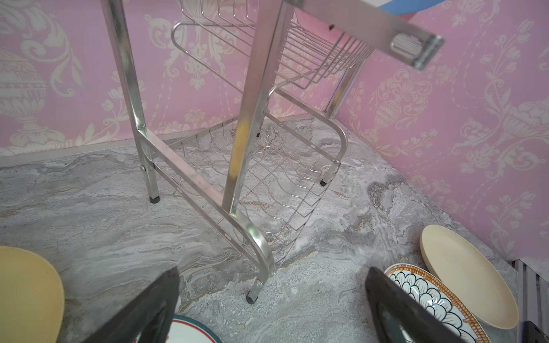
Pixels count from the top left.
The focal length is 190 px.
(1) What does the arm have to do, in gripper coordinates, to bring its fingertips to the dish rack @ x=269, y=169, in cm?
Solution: Left: 0.1 centimetres, down: 13.4 centimetres, forward: 37.3 centimetres.
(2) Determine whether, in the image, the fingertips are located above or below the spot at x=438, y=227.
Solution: Below.
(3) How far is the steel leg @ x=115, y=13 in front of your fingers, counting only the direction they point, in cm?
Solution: 14.4 centimetres.
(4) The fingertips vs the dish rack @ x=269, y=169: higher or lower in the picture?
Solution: Lower.
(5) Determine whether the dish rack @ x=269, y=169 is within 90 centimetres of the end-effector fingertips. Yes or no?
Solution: Yes.
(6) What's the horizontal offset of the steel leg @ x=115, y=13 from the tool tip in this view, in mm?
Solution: Left: 133 millimetres.
